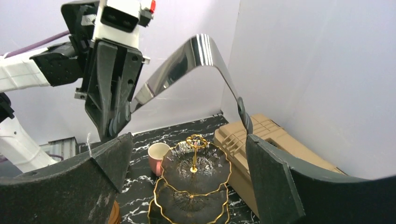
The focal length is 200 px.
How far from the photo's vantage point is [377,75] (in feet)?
1.684

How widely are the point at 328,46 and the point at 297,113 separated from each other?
24.7cm

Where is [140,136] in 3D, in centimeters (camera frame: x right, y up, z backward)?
(-26.3, -10.4, -91.8)

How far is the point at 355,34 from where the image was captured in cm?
53.9

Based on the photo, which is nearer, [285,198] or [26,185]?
[26,185]

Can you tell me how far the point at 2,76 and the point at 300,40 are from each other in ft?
2.548

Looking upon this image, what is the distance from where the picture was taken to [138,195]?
2.265ft

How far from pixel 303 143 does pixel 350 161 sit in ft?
0.517

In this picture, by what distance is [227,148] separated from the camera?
655mm

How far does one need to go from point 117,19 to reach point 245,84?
764 mm

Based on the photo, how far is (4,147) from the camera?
443 millimetres

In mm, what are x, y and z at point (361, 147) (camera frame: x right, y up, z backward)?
(465, -96, -571)

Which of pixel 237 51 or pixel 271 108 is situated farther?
pixel 237 51

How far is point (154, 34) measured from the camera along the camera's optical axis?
2.530 feet

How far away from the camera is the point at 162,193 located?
21.98 inches

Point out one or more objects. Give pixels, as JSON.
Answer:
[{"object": "toolbox", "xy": [271, 140]}]

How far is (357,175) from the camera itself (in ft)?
1.929

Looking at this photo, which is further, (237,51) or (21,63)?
(237,51)
